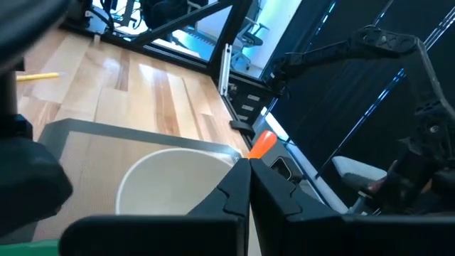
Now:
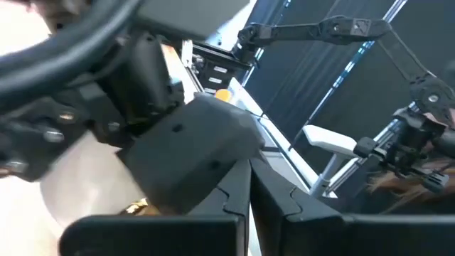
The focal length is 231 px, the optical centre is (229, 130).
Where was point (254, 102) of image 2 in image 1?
[280, 128]
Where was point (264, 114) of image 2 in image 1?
[290, 140]
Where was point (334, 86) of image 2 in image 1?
[366, 114]
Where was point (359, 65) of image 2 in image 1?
[393, 93]
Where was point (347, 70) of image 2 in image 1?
[380, 98]
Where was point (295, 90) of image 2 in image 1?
[324, 117]
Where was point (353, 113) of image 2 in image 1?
[387, 144]
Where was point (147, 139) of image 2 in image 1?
moved
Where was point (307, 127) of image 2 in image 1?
[337, 158]
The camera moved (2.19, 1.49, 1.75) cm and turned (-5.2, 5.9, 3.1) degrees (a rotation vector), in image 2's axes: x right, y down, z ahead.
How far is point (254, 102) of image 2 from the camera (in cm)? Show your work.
In image 1: (280, 128)
Lens distortion: small
Without the rotation = (280, 128) rotated by (5.2, -5.9, -3.1) degrees = (255, 105)
Shift in y = 105 - 102 = 3 px, too small to triangulate
Depth by eye ≈ 286.3 cm
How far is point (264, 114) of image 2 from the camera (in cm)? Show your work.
In image 1: (290, 140)
Lens distortion: small
Without the rotation = (290, 140) rotated by (5.2, -5.9, -3.1) degrees = (265, 116)
Shift in y = 116 - 114 = 2 px, too small to triangulate
Depth by eye ≈ 268.6 cm
